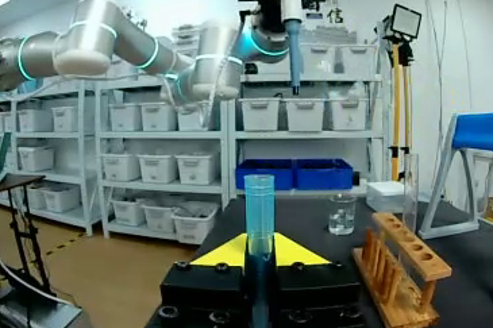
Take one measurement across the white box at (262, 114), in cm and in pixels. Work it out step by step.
Actual span: about 26.0 cm
Opposite edges: (242, 114), (278, 114)
Span in pixels = 278 - 242 = 36 px
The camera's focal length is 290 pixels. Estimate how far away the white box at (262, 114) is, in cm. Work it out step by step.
Depth = focal length * actual span / span in pixels = 290 * 26.0 / 36 = 209.4 cm
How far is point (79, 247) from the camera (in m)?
1.901
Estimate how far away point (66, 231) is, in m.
2.181
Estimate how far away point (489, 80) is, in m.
2.418
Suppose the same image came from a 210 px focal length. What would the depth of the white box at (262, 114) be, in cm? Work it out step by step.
Depth = focal length * actual span / span in pixels = 210 * 26.0 / 36 = 151.7 cm
